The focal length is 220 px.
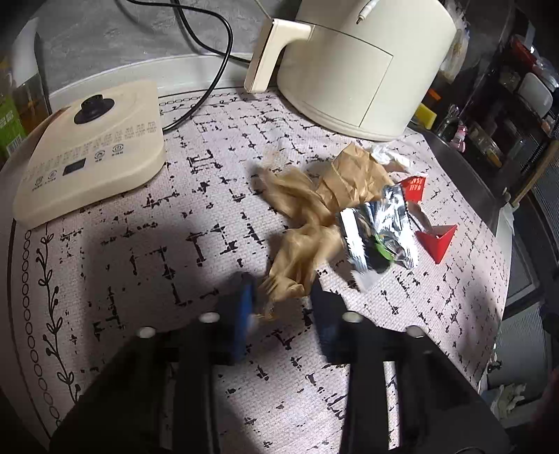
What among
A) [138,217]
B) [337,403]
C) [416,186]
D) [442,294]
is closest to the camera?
[337,403]

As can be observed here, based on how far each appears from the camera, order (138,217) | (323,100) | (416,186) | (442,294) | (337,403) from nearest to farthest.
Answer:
(337,403), (138,217), (442,294), (416,186), (323,100)

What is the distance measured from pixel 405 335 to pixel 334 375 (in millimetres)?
67

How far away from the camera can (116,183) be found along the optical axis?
0.12 metres

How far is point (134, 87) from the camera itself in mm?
197

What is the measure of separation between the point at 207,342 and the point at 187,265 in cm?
7.3

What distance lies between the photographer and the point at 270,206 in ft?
0.56

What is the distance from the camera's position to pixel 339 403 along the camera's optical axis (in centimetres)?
9.5

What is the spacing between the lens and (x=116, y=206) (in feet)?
0.44

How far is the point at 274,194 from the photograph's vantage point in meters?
0.17

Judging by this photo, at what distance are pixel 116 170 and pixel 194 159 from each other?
0.249 ft

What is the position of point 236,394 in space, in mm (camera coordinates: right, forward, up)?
(-23, 89, -94)

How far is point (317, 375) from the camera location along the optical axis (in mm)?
105

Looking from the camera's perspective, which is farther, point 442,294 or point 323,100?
point 323,100

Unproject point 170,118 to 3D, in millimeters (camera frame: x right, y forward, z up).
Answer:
(-131, 213, 126)

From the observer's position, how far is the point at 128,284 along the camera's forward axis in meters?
0.11

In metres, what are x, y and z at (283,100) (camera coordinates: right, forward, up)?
(0.006, 0.292, 0.190)

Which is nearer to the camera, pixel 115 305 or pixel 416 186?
pixel 115 305

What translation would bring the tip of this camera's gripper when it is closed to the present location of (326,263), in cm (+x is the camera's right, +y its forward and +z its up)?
(3.5, 2.2, 0.6)

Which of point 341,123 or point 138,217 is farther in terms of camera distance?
point 341,123

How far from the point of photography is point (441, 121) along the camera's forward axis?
48.4 cm

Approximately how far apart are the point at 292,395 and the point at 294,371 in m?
0.02

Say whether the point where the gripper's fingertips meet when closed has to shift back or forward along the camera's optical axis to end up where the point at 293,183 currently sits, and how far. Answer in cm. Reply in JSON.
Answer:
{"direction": "forward", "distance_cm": 3.2}

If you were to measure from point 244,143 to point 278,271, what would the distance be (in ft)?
0.47

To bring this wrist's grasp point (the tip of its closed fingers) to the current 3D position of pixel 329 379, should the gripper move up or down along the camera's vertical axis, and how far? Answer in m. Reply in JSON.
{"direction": "down", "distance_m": 0.061}

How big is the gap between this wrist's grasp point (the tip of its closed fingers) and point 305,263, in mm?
19

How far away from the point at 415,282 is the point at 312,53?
0.918ft
